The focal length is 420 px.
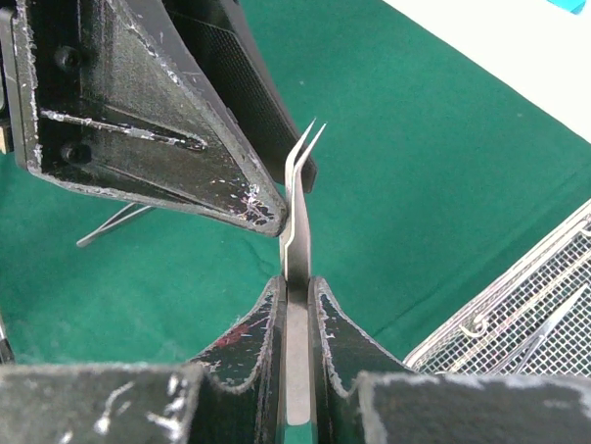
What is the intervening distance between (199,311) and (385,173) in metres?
0.232

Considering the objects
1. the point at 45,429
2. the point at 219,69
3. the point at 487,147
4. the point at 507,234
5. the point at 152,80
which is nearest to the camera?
the point at 45,429

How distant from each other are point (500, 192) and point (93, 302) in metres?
0.435

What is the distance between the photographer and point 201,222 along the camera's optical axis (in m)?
0.469

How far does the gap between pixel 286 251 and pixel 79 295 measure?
1.385 feet

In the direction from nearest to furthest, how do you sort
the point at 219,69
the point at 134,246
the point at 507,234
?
the point at 219,69, the point at 507,234, the point at 134,246

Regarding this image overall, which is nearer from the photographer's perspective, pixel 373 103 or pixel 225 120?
pixel 225 120

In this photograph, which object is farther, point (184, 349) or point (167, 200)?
point (184, 349)

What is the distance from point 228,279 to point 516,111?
0.332 m

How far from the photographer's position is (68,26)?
123 mm

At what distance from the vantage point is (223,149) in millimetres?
132

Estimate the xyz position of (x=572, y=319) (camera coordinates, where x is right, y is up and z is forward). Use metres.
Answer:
(0.219, -0.076, 0.321)

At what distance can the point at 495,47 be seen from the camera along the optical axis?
0.447 meters

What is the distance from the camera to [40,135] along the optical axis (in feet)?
0.429

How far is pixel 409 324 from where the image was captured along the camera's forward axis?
36.0 cm

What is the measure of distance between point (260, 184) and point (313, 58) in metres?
0.425

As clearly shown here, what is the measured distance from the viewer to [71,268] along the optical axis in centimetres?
49.7

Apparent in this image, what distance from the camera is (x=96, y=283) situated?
477mm

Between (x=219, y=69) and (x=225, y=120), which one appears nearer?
(x=225, y=120)

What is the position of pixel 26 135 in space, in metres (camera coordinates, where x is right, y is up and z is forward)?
(-0.082, 0.026, 0.132)

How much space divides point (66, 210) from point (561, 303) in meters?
0.548

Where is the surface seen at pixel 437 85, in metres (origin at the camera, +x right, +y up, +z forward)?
(0.153, 0.146, 0.448)

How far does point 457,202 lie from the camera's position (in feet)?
1.283
